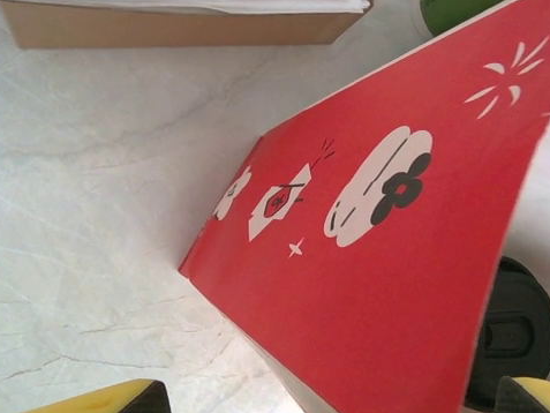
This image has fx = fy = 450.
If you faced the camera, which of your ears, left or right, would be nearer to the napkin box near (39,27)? right
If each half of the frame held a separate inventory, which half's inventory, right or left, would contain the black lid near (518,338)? right
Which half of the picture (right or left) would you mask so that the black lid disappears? right
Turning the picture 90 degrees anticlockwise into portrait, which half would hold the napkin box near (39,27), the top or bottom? bottom
